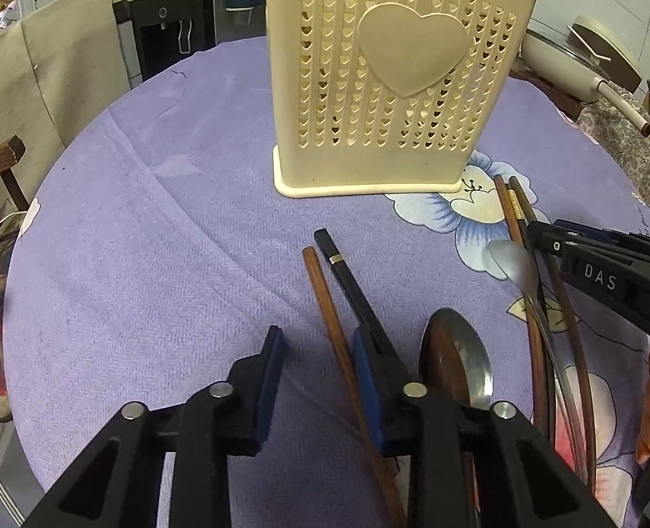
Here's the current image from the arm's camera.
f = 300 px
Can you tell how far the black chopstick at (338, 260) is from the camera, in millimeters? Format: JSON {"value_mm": 153}
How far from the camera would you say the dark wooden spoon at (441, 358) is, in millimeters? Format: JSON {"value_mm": 108}
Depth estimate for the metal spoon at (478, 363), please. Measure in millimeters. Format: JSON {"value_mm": 107}
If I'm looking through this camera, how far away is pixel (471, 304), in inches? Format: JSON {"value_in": 5.8}
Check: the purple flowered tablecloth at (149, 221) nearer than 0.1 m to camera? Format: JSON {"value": false}
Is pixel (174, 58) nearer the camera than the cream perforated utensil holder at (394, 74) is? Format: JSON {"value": false}
